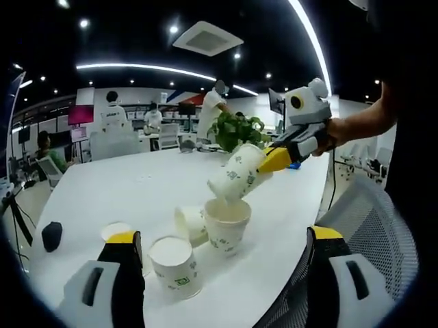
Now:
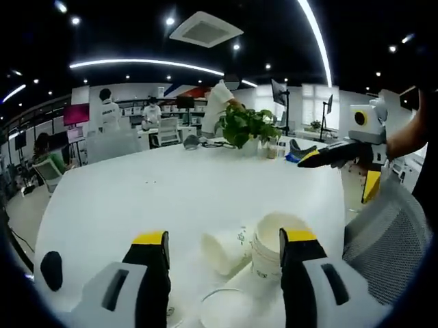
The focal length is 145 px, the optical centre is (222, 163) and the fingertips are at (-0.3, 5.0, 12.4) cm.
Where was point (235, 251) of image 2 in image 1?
[194, 221]
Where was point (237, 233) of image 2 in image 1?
[199, 209]
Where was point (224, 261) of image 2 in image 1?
[185, 228]
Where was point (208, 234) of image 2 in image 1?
[178, 208]
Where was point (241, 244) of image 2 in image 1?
[201, 217]
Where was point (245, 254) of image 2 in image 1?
[204, 227]
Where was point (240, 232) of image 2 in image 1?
[202, 209]
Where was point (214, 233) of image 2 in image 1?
[181, 207]
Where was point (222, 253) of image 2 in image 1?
[184, 220]
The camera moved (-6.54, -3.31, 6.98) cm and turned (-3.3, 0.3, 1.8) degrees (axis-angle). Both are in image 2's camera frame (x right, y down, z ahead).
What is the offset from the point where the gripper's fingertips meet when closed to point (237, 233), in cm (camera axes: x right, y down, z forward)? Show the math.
In image 1: (199, 209)
Lens distortion: small
Corrected for the turn = (199, 209) rotated by (3.3, -0.3, -1.8) degrees = (200, 201)
Disparity in x = 200 - 237 = -37 px
Pixels from centre = 200 - 222 = -22 px
Depth = (focal length × move right - pixels from centre × move ahead) / disparity = (145 × (-6.54) - (-22) × 6.98) / (-37) = (-948.3 - (-153.56)) / (-37) = -794.74 / (-37) = 21.5 cm
Right of the camera ≈ 2.5 cm
Down from the camera ≈ 11.3 cm
Offset = (right, down, depth) - fingertips = (2.5, 11.3, 21.5) - (-0.3, 5.0, 12.4) = (2.8, 6.3, 9.1) cm
Between the fingers? no
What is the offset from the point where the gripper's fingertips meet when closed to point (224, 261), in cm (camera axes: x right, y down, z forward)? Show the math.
In image 1: (185, 228)
Lens distortion: too large to triangulate
Estimated depth ≈ 17.1 cm
Right of the camera ≈ 0.3 cm
Down from the camera ≈ 13.8 cm
Offset = (right, down, depth) - fingertips = (0.3, 13.8, 17.1) - (-0.3, 5.0, 12.4) = (0.6, 8.8, 4.7) cm
Between the fingers? no
